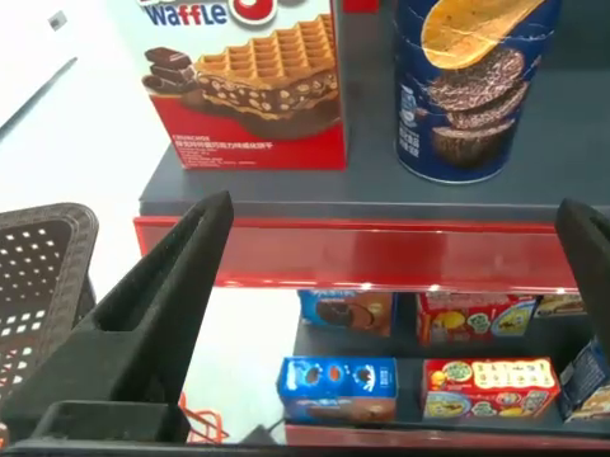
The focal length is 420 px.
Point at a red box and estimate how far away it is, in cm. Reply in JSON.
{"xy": [475, 387], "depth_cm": 46.9}
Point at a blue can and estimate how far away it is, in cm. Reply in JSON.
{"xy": [472, 42], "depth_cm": 17.2}
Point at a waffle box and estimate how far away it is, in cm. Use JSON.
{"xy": [235, 56], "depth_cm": 18.7}
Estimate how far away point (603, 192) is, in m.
0.22
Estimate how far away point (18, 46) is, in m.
1.50
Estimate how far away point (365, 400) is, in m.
0.47
